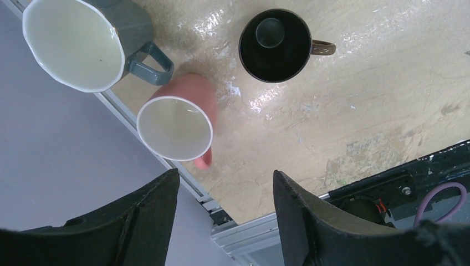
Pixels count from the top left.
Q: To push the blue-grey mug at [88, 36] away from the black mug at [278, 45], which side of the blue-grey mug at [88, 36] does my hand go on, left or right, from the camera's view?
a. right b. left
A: a. right
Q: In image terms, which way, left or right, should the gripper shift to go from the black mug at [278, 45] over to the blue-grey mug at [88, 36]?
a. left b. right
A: a. left
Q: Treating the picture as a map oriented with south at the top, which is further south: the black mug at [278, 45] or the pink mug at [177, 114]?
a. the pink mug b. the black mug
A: b. the black mug
